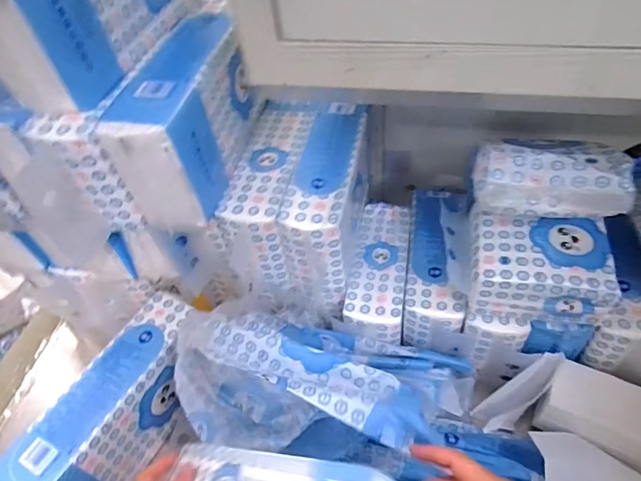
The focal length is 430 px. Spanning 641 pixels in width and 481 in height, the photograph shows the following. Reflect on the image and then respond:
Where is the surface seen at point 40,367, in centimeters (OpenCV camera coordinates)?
(-51.0, 23.1, 80.4)

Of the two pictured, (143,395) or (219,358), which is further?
(143,395)

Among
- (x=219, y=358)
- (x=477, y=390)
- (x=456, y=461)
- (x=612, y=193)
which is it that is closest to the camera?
(x=456, y=461)

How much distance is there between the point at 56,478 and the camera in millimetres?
518

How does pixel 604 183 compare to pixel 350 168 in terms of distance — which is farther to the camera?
pixel 350 168

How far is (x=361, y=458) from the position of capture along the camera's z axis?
1.813 feet

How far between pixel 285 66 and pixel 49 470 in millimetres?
537

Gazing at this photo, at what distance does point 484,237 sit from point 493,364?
245mm

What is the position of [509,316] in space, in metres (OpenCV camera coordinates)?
(0.268, 0.108, 0.606)

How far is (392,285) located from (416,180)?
31.8 centimetres

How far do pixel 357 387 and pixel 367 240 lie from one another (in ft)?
0.87

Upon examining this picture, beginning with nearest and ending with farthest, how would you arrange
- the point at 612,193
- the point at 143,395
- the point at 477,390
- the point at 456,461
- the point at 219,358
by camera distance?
the point at 456,461 < the point at 612,193 < the point at 219,358 < the point at 143,395 < the point at 477,390

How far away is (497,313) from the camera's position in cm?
60.5

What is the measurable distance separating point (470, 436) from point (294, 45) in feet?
1.87

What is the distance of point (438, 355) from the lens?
634 millimetres

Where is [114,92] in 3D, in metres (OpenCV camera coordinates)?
(-0.238, -0.171, 0.508)

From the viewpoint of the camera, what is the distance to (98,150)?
0.48 meters

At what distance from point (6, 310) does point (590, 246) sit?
144.5 centimetres

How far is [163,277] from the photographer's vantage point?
2.314 feet

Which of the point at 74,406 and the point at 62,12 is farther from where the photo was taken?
the point at 74,406

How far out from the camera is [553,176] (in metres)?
0.50

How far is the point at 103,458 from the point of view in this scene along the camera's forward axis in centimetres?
57.6

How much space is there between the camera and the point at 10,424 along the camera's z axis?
738mm
